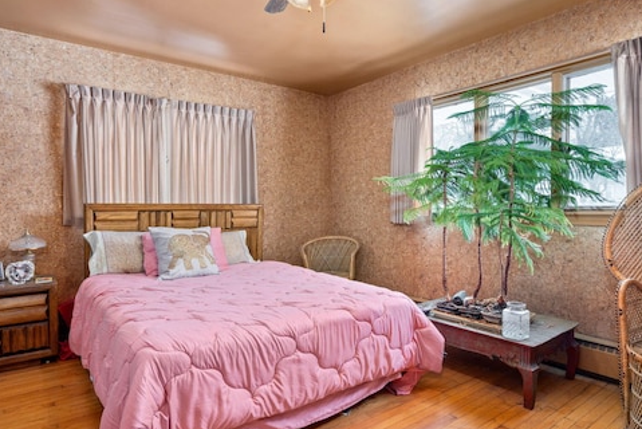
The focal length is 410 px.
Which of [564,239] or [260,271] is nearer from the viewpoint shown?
[564,239]

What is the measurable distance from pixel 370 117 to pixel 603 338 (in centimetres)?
299

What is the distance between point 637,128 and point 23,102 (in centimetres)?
454

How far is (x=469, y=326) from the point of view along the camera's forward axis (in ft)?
8.94

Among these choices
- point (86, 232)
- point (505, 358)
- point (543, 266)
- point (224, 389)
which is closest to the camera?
point (224, 389)

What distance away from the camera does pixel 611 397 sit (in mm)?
2497

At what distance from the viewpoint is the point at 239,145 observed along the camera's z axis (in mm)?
4441

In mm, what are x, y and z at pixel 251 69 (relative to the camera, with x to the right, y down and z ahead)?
(-713, -1506, 4189)

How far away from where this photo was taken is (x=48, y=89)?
3.52 meters

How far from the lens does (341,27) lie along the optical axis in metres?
3.16

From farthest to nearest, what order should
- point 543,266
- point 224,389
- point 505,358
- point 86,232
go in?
point 86,232
point 543,266
point 505,358
point 224,389

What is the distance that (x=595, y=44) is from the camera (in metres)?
2.67

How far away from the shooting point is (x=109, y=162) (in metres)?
3.73

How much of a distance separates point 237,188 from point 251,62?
1315mm

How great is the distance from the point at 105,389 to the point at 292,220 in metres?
3.03

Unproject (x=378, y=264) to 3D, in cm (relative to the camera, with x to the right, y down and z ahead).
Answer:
(64, 55, 447)

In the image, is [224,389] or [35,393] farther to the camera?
[35,393]

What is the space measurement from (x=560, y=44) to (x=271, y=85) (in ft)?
9.76

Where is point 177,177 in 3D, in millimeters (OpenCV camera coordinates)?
(-1416, -373, 4105)

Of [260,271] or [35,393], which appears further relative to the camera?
[260,271]

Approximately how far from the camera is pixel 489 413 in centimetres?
235

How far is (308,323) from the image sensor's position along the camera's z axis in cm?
215

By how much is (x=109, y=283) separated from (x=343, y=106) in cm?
319
